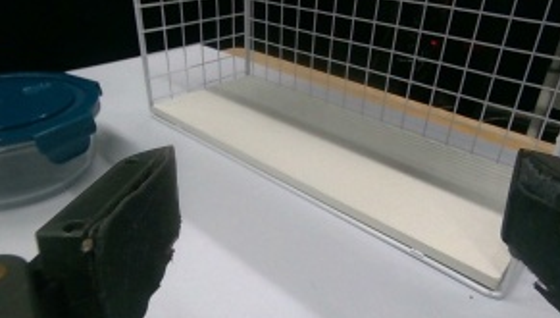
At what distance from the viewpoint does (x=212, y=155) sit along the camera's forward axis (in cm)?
41.8

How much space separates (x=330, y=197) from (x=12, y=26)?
0.548 meters

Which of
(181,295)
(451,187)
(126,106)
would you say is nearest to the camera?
(181,295)

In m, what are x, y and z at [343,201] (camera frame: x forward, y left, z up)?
(0.337, -0.052, -0.034)

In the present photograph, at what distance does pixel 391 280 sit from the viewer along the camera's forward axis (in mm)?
281

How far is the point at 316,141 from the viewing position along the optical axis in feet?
1.380

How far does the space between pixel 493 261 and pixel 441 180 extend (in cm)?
10.0

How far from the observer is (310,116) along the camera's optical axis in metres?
0.471

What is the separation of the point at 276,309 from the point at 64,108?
0.229 m

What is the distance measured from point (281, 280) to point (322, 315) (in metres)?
0.037

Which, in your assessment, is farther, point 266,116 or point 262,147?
point 266,116

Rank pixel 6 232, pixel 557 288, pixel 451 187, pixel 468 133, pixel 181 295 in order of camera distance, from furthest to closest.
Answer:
pixel 468 133
pixel 451 187
pixel 6 232
pixel 181 295
pixel 557 288

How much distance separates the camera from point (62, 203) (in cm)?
34.0

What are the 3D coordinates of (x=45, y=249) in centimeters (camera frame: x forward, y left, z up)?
(6.3, 3.5, -1.3)

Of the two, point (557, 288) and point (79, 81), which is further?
point (79, 81)

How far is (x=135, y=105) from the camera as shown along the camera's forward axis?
516 mm

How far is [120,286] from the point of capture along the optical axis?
7.0 centimetres

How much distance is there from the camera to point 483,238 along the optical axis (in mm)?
299

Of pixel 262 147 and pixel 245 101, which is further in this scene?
pixel 245 101

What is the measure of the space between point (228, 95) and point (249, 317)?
0.320 metres

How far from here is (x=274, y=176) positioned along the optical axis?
382mm

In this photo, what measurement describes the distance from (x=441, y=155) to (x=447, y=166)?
0.86 inches

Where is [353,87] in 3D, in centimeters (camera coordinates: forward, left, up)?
(56.4, -10.0, 9.7)
